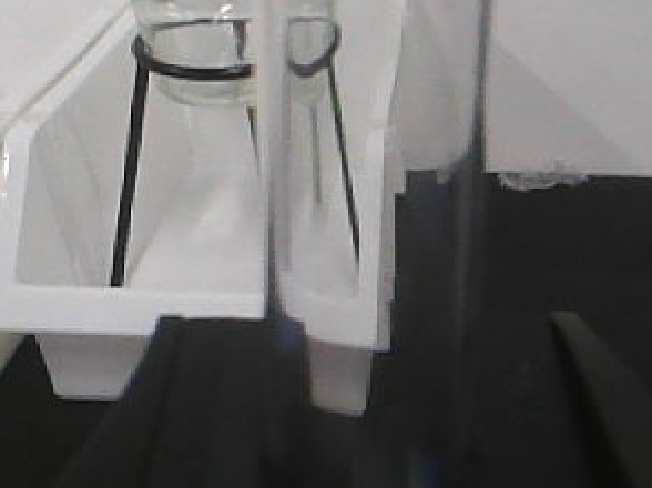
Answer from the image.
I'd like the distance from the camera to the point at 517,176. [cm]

The camera is 63cm from the point at 517,176.

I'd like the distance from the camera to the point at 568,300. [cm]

The camera is 54cm from the point at 568,300.

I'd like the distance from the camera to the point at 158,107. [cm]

The camera is 54cm from the point at 158,107.

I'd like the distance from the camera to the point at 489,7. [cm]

The camera is 57cm from the point at 489,7.

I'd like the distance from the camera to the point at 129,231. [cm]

The camera is 54cm from the point at 129,231.

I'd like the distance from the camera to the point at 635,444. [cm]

The camera is 9cm from the point at 635,444.

